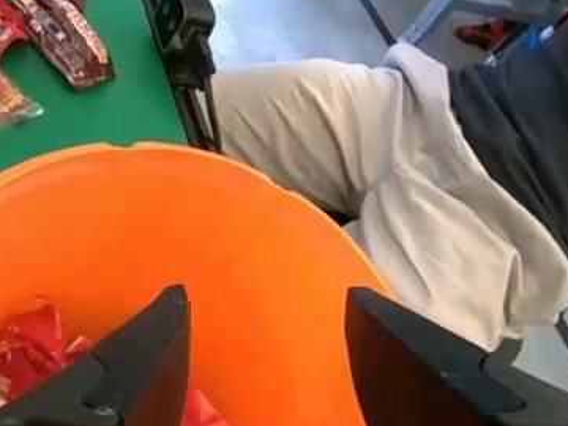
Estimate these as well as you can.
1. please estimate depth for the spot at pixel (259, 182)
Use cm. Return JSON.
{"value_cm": 19.9}
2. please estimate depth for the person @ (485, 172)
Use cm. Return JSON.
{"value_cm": 63.7}
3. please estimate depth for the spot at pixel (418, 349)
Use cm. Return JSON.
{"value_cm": 7.8}
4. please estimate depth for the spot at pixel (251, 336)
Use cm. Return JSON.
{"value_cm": 23.7}
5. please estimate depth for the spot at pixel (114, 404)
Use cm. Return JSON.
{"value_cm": 5.8}
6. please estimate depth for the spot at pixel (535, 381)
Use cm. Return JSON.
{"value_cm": 7.0}
